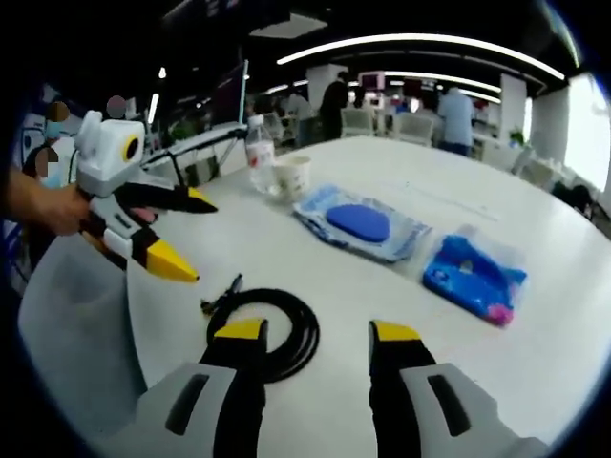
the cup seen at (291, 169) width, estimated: 6 centimetres
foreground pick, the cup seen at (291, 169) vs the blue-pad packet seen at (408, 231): the blue-pad packet
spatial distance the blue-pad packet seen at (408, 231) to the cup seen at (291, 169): 22 centimetres
